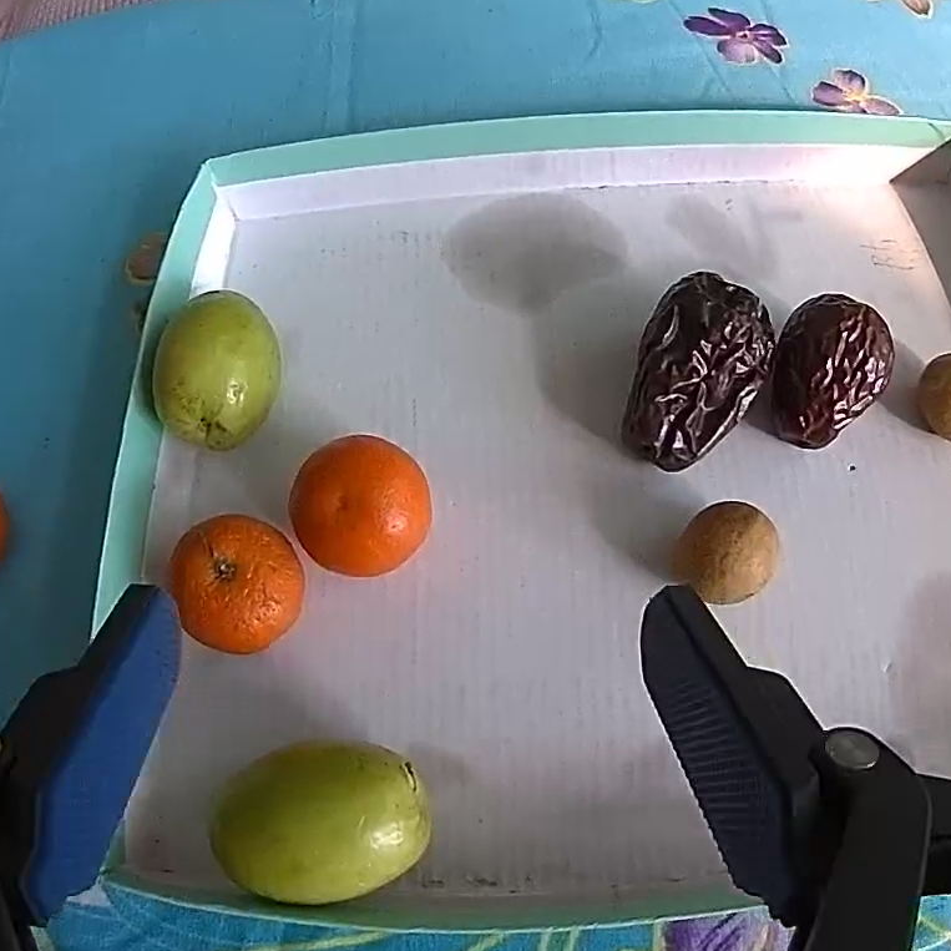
The side of the image the small round tan fruit at pixel <731, 550> must move toward to reach the green fruit at pixel <315, 825> is the left.
The side of the image the small round tan fruit at pixel <731, 550> must move toward to reach the orange at pixel <357, 494> is the left.
For the small round tan fruit at pixel <731, 550> versus the green fruit at pixel <315, 825> in the camera frame, the vertical direction is up.
the on-screen vertical direction for getting the green fruit at pixel <315, 825> to the orange at pixel <357, 494> is up
